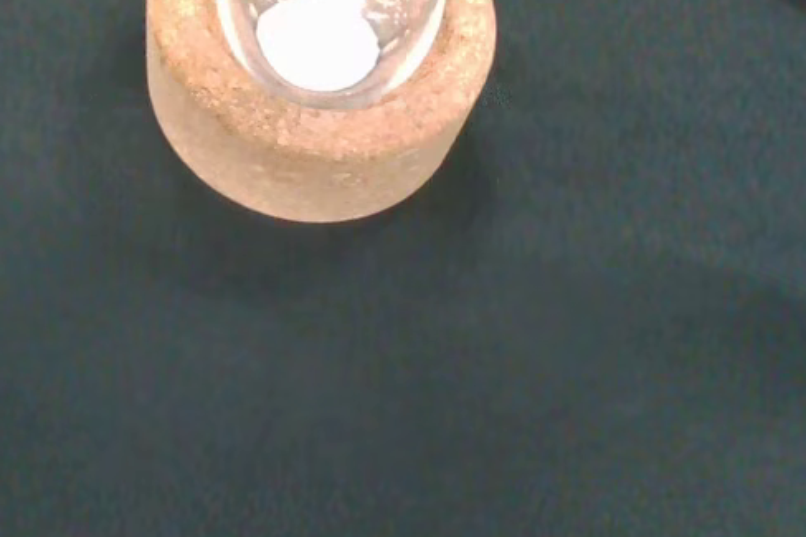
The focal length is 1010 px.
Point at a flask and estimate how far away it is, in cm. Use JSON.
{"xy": [326, 25], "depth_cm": 22.1}
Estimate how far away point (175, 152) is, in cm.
23.9
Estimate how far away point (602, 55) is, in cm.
26.9
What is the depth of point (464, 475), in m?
0.224
